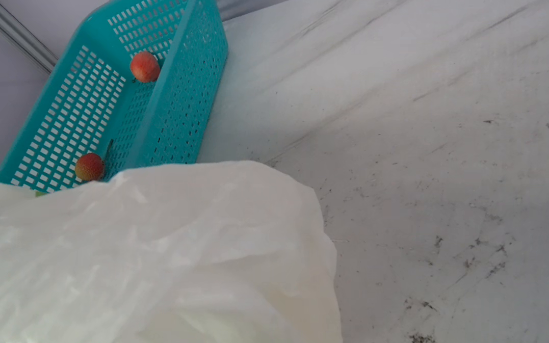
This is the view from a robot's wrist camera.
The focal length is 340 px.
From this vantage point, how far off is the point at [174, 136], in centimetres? Approximately 34.7 centimetres.
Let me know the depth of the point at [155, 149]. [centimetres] Its depth is about 31.0 centimetres.
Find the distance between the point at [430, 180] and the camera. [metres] Its depth is about 0.279 metres.
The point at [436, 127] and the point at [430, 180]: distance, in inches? It's about 1.8 inches.
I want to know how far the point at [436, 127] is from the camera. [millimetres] Approximately 301 millimetres.
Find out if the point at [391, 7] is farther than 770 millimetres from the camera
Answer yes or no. No
